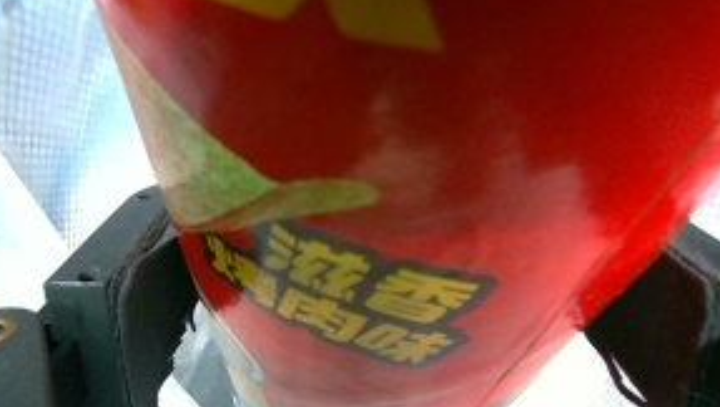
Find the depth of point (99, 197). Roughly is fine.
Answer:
Roughly 7 in
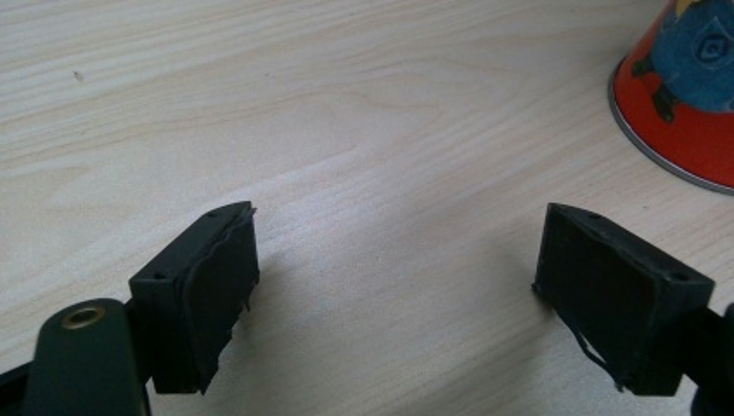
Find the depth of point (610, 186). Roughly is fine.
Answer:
Roughly 5 in
